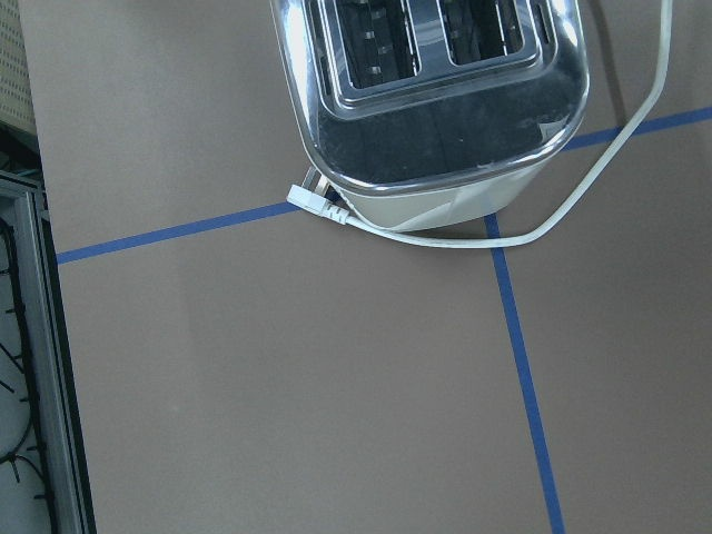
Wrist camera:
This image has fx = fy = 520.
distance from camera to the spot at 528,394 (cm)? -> 41.8 cm.
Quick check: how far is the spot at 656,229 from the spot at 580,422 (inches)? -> 6.5 in.
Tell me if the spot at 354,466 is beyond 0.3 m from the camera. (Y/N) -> Y.
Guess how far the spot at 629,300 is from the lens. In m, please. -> 0.411 m.
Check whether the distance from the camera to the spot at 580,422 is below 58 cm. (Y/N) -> Y.
